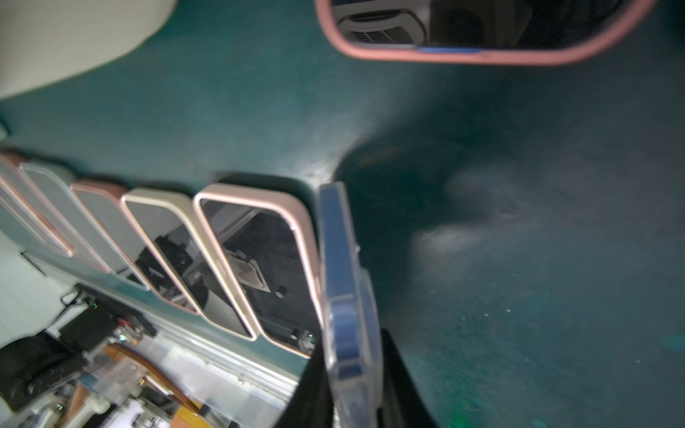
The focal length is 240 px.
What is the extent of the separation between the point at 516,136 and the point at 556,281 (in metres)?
0.064

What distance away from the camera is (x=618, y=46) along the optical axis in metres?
0.060

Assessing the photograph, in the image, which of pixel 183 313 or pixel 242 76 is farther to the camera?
pixel 183 313

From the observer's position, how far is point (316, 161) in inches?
4.33

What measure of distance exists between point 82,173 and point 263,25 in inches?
8.36

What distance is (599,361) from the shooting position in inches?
4.53

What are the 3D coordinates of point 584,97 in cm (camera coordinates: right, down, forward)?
(6.6, -2.9, 6.8)

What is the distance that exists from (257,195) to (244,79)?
50 millimetres

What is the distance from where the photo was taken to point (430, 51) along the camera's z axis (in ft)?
0.239

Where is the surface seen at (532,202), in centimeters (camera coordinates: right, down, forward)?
(6.7, -0.2, 8.8)

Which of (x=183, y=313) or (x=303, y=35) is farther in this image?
(x=183, y=313)

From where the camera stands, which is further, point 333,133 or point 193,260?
point 193,260

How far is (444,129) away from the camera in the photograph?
0.281 feet

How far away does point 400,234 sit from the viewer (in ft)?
0.388

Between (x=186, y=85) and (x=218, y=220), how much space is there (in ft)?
0.229

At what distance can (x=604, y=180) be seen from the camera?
7.7cm

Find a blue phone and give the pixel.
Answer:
[345,278]

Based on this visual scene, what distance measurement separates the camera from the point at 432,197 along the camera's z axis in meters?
0.102
